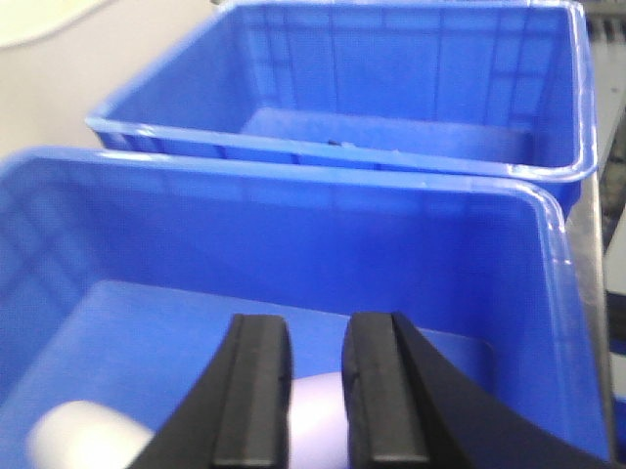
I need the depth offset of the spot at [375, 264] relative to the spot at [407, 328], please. 27.5 cm.
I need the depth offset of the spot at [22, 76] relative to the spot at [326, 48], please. -18.9 cm.
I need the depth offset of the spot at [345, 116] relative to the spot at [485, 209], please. 37.4 cm.
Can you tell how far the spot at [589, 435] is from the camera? 19.2 cm.
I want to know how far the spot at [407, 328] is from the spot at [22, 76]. 47.2 cm.
